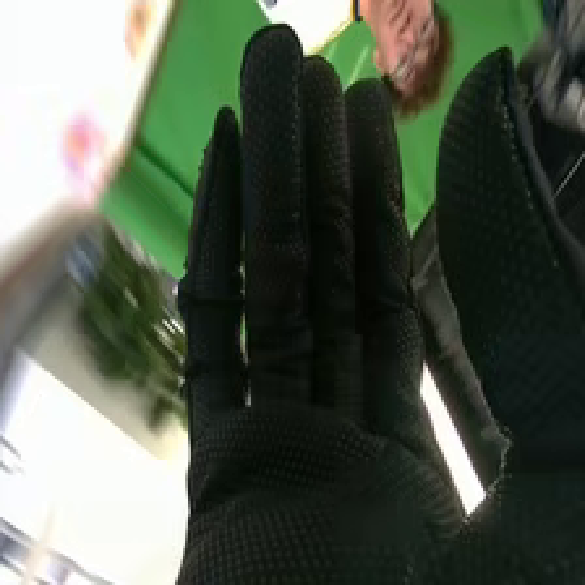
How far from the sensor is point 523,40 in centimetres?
101.1

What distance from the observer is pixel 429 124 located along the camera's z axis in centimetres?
119.4

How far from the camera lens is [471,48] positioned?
102.0cm

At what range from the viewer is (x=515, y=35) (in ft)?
3.295

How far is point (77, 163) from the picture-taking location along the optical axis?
240 mm

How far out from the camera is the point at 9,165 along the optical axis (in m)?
0.167
